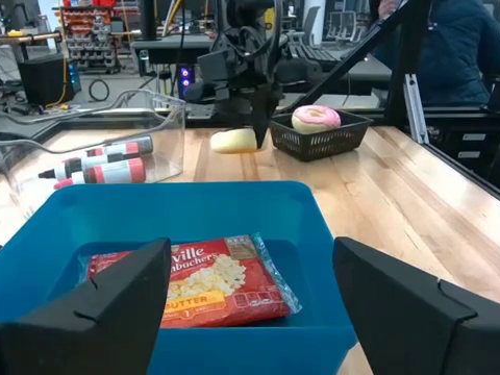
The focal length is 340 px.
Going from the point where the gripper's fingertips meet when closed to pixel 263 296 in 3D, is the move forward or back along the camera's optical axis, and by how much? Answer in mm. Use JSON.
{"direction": "forward", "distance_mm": 165}

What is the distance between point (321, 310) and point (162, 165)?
12.59 inches

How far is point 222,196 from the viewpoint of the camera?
345mm

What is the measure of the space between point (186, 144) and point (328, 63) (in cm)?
52.7

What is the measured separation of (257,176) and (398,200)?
19.5cm

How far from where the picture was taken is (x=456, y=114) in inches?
29.29

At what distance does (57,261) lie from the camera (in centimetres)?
31.2

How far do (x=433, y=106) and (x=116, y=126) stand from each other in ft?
2.334

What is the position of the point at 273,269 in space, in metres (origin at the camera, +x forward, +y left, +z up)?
(0.311, -0.021, -0.075)

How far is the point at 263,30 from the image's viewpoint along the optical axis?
0.435 metres

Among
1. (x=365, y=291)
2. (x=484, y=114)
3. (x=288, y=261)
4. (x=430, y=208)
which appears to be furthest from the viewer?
(x=484, y=114)

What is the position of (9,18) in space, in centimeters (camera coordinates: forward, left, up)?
(382.6, 289.4, 204.3)

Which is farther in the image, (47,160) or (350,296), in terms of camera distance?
(47,160)

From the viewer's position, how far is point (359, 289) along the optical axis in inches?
3.63

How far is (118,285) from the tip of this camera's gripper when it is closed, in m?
0.050

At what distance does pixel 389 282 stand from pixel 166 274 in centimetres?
5.8

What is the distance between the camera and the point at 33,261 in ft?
0.898

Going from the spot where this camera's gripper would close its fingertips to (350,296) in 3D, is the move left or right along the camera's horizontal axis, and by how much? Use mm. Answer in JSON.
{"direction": "right", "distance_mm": 27}

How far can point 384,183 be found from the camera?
0.499m

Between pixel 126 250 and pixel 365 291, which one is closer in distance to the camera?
pixel 365 291

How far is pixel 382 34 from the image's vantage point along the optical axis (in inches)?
26.01

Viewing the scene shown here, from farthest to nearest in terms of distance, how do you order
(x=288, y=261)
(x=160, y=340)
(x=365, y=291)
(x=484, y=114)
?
(x=484, y=114)
(x=288, y=261)
(x=160, y=340)
(x=365, y=291)

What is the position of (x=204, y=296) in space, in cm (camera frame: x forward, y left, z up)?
(26.9, 3.7, -8.8)

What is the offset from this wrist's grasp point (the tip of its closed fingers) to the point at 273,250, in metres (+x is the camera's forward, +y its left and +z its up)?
(0.242, -0.022, -0.045)

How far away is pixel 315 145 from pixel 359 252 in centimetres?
48.0

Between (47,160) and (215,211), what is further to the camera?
(47,160)

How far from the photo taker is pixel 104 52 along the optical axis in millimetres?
4906
